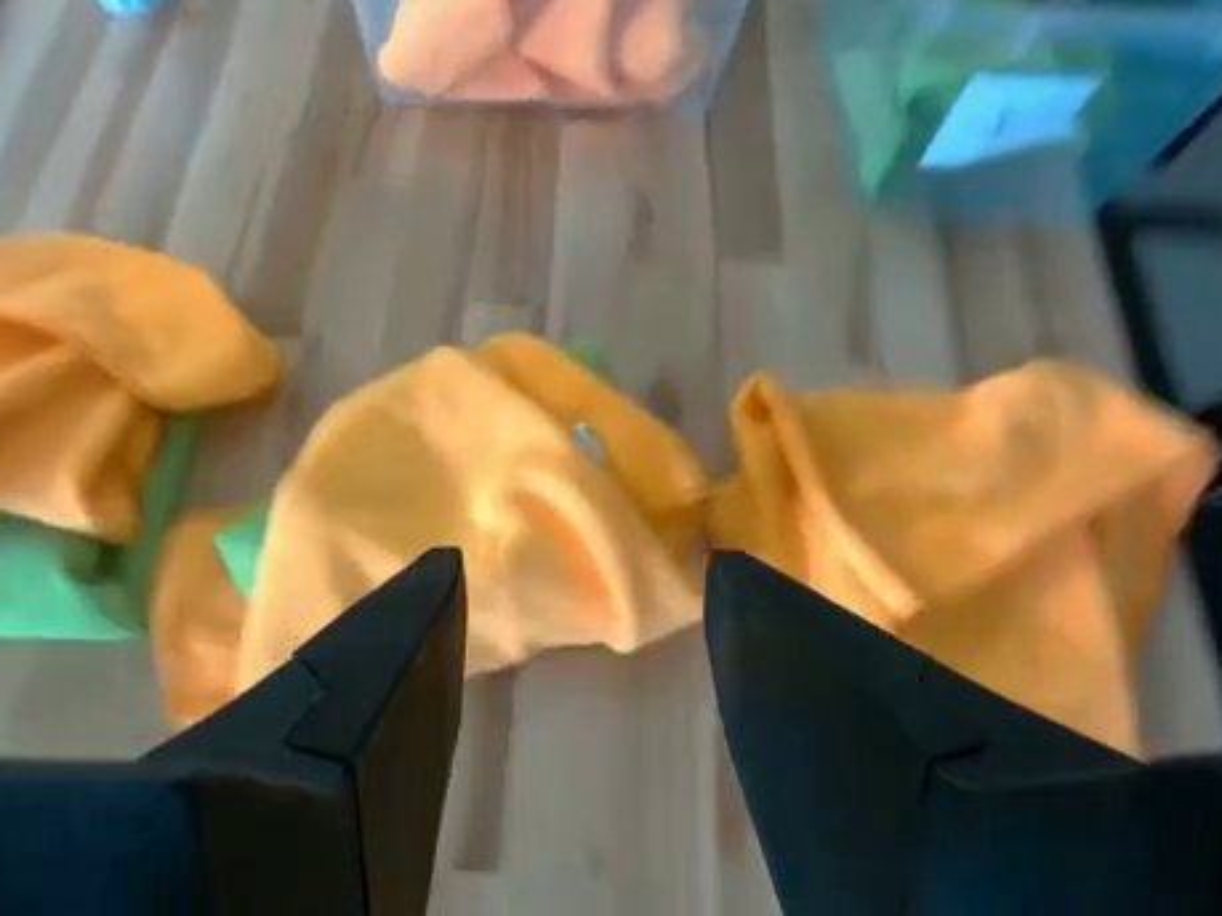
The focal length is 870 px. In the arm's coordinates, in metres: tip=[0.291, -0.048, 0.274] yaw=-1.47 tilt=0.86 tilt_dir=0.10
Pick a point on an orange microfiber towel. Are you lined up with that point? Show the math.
Orange microfiber towel: at (6, 352)
Spot straight below the gripper: (548, 822)
Gap right in the image: about -0.250 m
Gap up in the image: about 0.195 m
Image right, in the arm's axes = (cos(yaw), sin(yaw)) = (cos(-1.47), sin(-1.47)) = (0.101, -0.995)
Image up, in the arm's axes = (-sin(yaw), cos(yaw)) = (0.995, 0.101)
Move = gap right * image right + gap up * image up = -0.250 * (0.101, -0.995) + 0.195 * (0.995, 0.101) = (0.169, 0.268) m
Target = tip + move = (0.291, -0.048) + (0.169, 0.268) = (0.460, 0.220) m
Length of the move = sqrt(0.169^2 + 0.268^2) = 0.317 m
Lined up (within 0.02 m)? 0.317 >= 0.02, so no
